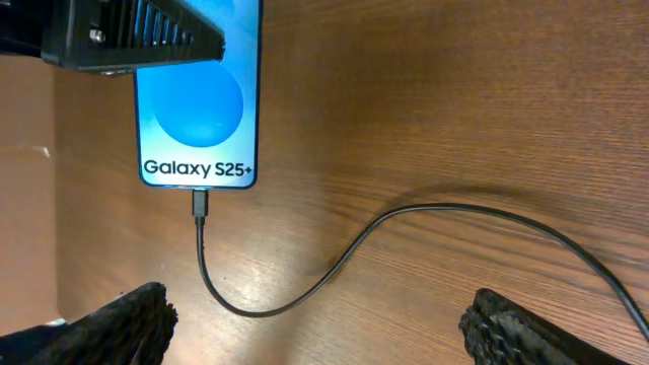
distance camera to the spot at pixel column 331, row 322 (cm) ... 29.0
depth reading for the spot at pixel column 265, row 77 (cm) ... 32.9
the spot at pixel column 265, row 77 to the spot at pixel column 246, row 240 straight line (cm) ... 17.1
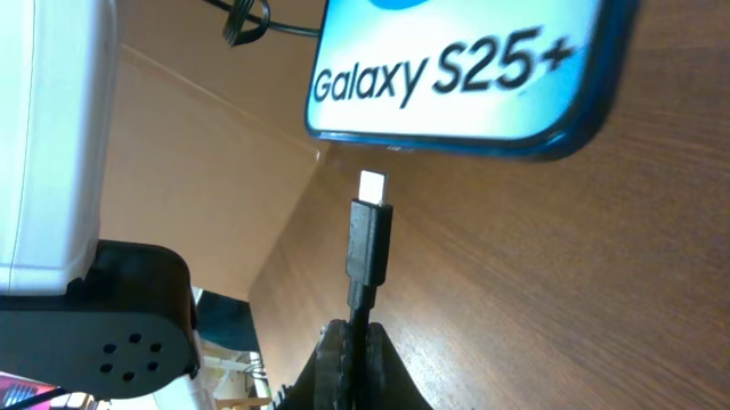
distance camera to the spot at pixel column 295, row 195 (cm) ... 84.6
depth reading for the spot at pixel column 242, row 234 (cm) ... 83.0
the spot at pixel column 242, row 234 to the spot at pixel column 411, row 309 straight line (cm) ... 50.7
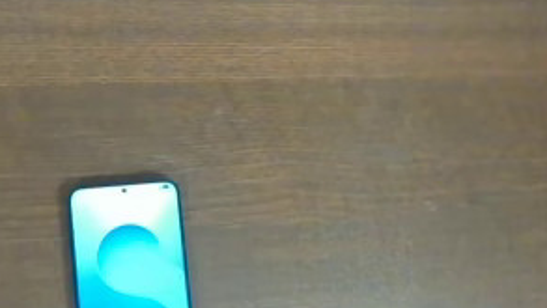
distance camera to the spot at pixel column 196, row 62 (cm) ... 44.2
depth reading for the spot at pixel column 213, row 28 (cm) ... 45.1
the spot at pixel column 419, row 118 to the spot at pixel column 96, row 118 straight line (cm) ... 25.5
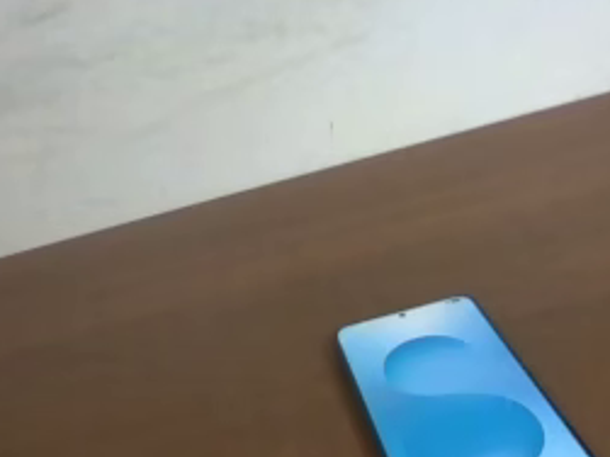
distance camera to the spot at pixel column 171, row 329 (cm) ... 47.2
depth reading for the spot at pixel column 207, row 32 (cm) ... 58.3
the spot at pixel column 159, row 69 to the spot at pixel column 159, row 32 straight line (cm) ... 2.6
